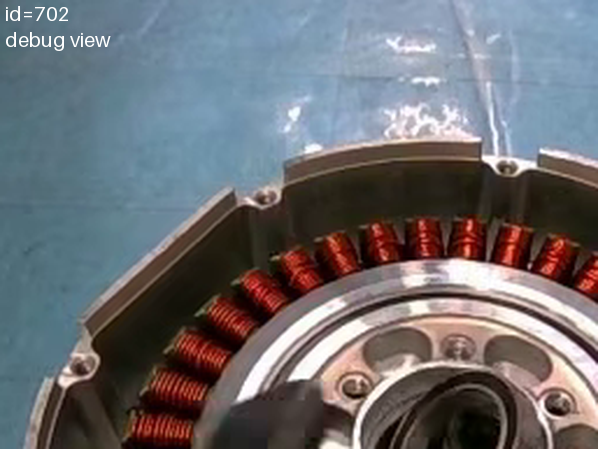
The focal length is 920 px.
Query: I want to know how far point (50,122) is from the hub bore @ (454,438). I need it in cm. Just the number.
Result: 11.6
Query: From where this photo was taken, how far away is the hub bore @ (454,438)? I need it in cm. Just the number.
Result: 10.9
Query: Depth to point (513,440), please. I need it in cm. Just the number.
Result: 10.5
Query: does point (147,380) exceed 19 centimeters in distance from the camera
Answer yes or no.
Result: no
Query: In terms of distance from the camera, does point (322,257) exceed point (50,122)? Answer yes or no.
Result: no
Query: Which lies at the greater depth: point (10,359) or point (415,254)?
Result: point (10,359)
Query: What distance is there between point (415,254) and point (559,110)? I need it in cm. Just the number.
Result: 7.1
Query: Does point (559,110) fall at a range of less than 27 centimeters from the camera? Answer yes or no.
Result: yes
